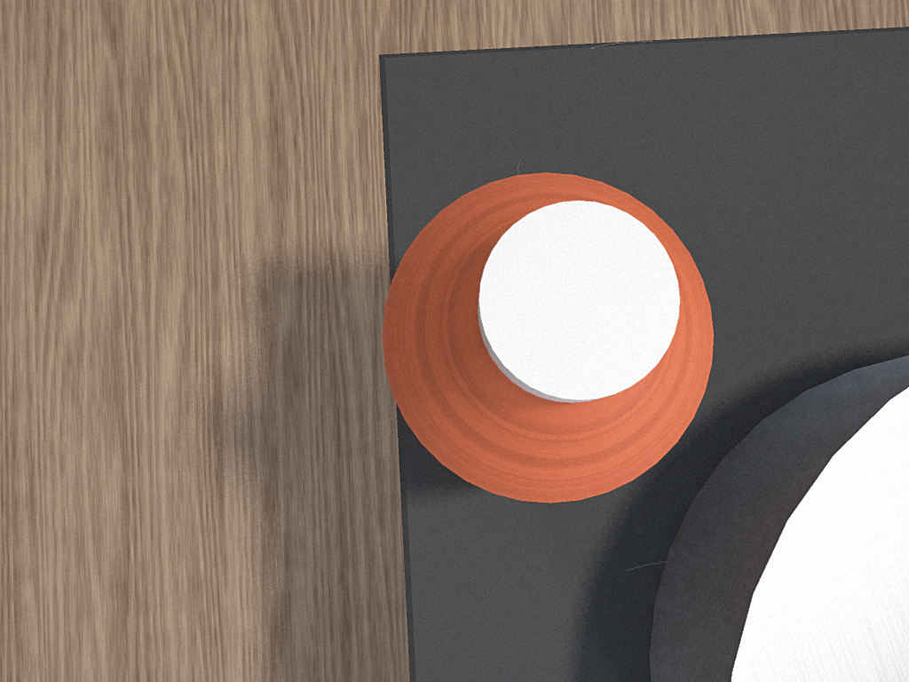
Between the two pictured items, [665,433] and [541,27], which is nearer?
[665,433]

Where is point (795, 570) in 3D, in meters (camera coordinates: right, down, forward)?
(0.106, 0.071, 0.362)

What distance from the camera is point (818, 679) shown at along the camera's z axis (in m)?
0.359

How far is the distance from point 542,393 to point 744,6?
3.553 ft

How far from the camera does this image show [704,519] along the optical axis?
1.107 ft

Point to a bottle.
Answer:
[550, 335]

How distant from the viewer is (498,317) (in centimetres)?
17.5

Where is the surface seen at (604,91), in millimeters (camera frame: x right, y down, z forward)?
(49, -81, 380)

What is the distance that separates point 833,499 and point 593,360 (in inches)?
8.56

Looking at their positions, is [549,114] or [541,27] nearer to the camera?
[549,114]

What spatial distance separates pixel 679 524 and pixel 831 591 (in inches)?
1.97

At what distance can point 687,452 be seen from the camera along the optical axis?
37.0 cm

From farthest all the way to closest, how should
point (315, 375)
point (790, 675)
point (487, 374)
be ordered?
point (315, 375), point (790, 675), point (487, 374)

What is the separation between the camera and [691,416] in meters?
0.232

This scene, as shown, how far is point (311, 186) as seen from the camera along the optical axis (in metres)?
1.152

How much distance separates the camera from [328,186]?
115.2cm

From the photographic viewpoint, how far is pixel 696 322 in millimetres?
224

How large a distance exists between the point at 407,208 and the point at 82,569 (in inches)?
33.81
